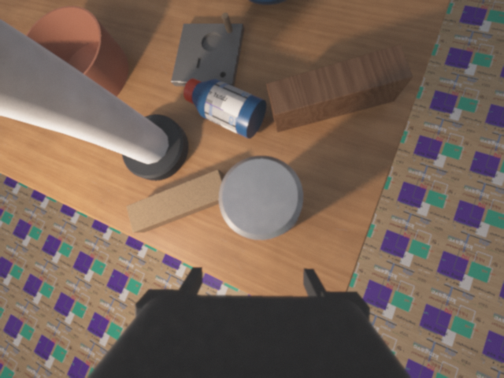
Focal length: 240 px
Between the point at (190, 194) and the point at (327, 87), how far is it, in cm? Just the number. 19.9
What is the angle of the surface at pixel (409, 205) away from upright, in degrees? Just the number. 90
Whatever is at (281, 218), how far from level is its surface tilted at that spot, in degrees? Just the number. 0
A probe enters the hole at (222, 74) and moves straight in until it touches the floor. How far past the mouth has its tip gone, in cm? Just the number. 1.0
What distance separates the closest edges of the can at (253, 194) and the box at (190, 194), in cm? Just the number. 2.0
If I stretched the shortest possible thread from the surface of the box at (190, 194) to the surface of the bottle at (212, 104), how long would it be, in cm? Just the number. 5.1
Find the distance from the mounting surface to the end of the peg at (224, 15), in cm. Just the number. 2.4
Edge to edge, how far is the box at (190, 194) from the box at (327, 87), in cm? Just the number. 8.8
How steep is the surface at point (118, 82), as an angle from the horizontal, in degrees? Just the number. 85
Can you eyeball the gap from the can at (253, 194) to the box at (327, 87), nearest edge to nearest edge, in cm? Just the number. 6.6
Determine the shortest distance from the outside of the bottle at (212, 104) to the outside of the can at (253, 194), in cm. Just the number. 5.7
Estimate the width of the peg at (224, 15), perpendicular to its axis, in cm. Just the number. 0.9
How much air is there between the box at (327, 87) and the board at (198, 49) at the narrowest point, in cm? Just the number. 5.9
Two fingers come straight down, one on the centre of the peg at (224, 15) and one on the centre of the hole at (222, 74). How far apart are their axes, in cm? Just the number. 6.8
